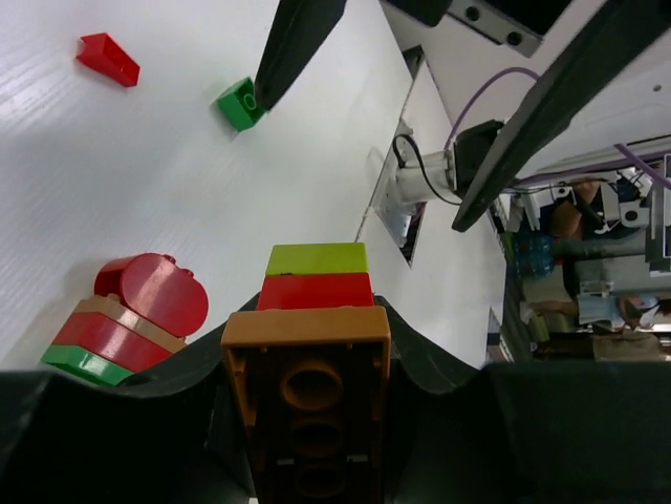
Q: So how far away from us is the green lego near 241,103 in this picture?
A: 0.339 meters
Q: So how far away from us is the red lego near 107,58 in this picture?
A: 0.252 meters
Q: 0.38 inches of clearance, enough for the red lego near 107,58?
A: no
